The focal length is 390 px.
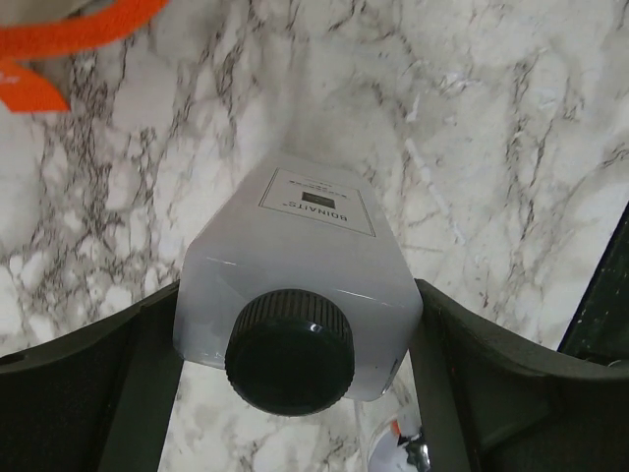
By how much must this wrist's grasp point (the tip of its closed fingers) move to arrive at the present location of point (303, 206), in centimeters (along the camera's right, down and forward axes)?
(0.1, -3.3, 1.2)

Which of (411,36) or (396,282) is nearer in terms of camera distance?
(396,282)

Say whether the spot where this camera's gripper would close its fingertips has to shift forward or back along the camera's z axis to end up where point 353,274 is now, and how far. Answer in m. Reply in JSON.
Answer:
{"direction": "back", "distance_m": 0.035}

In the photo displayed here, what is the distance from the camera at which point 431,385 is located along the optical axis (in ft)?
0.384

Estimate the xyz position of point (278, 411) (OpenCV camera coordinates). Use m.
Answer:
(-0.011, 0.047, 0.107)

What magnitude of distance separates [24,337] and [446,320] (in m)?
0.353

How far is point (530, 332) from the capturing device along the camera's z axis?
314 millimetres

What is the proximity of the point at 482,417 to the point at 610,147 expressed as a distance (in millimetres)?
279

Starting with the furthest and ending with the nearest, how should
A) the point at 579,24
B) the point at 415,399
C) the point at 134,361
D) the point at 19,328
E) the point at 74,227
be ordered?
the point at 19,328, the point at 74,227, the point at 579,24, the point at 415,399, the point at 134,361

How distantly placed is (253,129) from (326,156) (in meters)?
0.055

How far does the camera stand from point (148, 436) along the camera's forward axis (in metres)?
0.107

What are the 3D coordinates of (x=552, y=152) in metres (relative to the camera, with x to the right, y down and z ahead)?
(0.169, -0.063, 0.274)

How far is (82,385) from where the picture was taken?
0.076 m

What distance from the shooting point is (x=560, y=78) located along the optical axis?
0.261 metres

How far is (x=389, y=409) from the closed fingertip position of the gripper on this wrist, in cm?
11.3

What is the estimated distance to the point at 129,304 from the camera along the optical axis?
1.006 ft

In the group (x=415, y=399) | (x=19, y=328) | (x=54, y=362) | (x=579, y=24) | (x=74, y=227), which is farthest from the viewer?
(x=19, y=328)

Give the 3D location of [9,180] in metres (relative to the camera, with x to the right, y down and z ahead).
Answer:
(-0.227, -0.045, 0.280)

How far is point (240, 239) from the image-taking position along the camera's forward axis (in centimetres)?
11.6

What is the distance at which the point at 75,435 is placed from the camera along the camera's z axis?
0.243 ft

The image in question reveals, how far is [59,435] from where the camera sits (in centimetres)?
7.0

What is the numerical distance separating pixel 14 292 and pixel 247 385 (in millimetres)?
300

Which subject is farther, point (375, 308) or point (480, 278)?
point (480, 278)

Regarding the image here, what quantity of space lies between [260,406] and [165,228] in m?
0.216

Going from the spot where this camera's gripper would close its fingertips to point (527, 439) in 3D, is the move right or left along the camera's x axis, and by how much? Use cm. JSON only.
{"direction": "right", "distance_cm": 4.3}

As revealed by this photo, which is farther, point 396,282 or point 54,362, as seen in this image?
point 396,282

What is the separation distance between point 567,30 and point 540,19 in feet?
0.067
